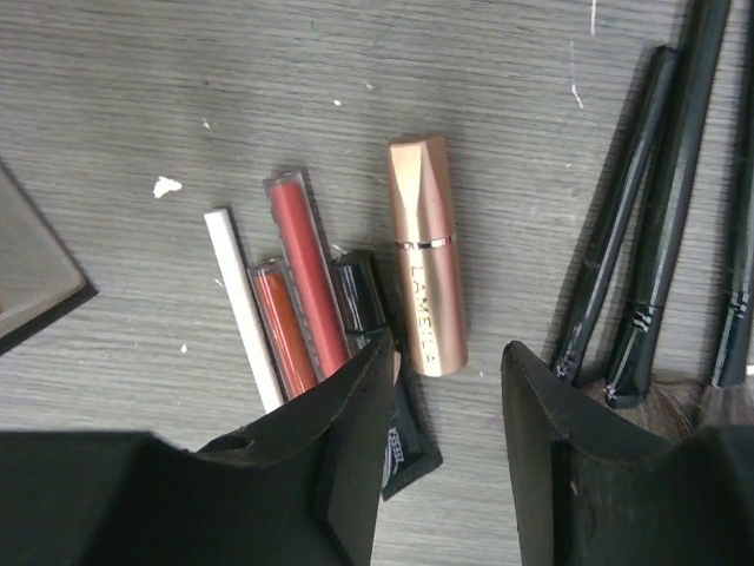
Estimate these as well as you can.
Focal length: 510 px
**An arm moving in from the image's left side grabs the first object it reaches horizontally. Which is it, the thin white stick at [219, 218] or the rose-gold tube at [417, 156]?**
The thin white stick

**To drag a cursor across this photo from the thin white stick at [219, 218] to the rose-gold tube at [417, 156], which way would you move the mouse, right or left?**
Right

